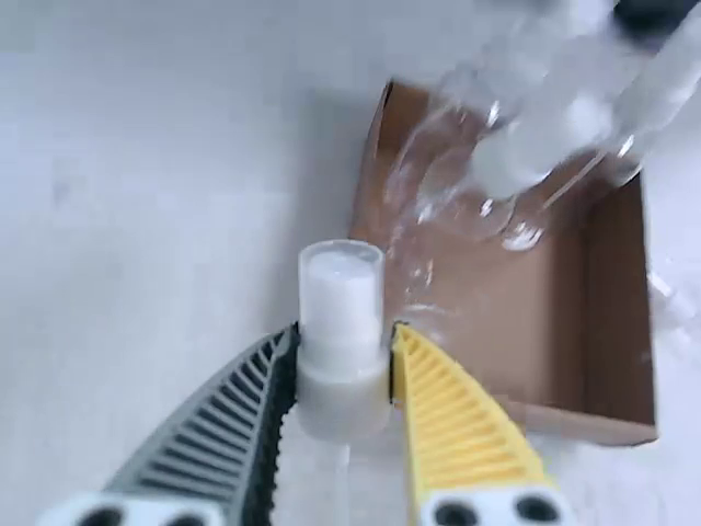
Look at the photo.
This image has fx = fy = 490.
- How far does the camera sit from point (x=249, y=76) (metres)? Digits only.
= 0.381
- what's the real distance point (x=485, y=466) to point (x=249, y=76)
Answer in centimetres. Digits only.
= 35.9
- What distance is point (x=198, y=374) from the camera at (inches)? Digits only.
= 11.4
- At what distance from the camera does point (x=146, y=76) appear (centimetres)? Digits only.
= 36.5
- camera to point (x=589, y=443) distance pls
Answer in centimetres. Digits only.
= 30.2
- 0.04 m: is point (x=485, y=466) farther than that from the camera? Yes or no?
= yes
